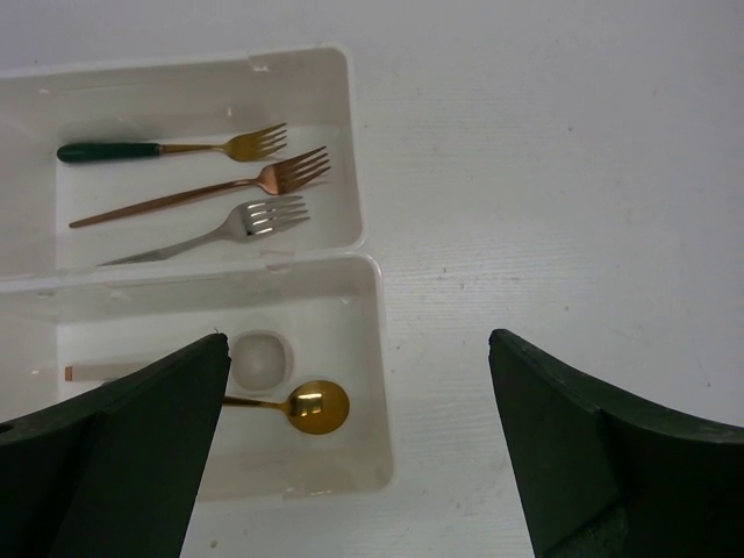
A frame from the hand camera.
The remaining forward travel before the fingers are even with the copper fork near [283, 177] is 8.8 in.
To bring the tool in line with the copper fork near [283, 177], nudge it left.
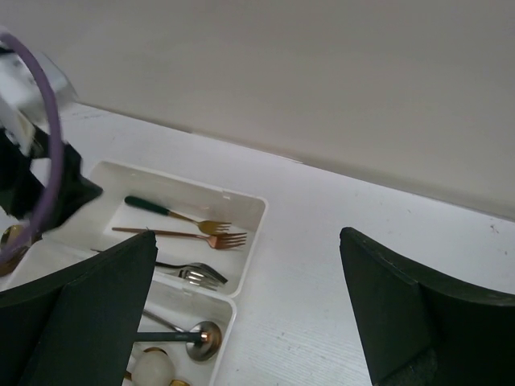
The remaining forward travel before the fingers are even with the copper fork near [226, 240] is 7.0 in.
To bring the tool in line with the copper fork near [226, 240], nudge it left.
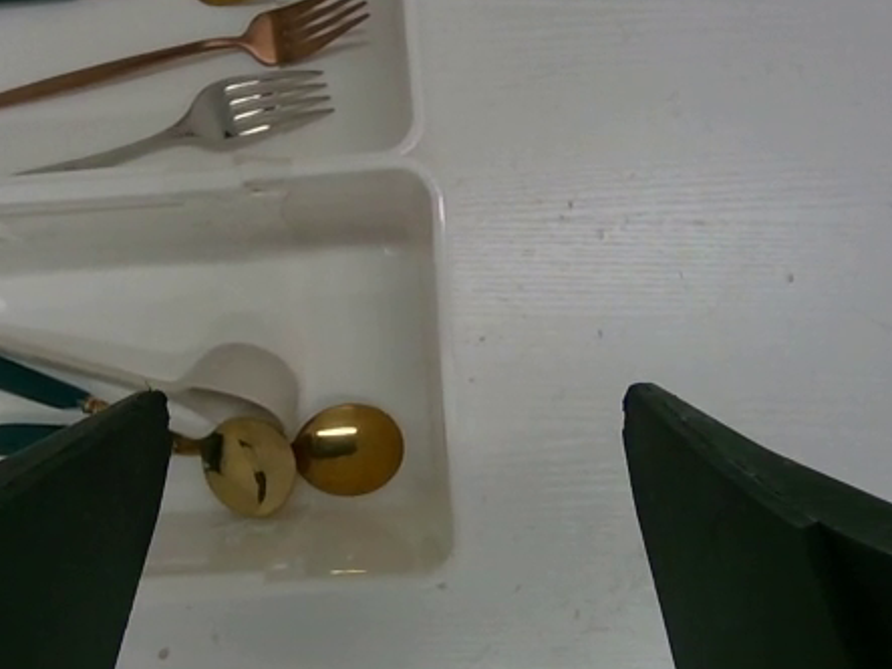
The remaining forward travel before the fingers are even with the copper fork near [290, 33] is 9.7 in.
To bring the tool in line with the copper fork near [290, 33], nudge it left.
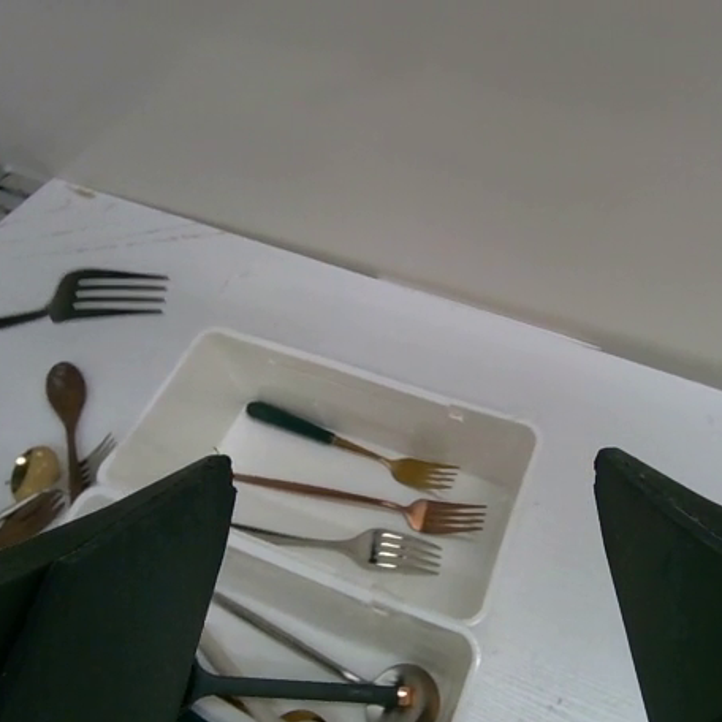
The remaining forward travel before the fingers are even with the silver fork near [377, 550] is 4.8 in.
To bring the tool in line with the silver fork near [377, 550], nudge it left.
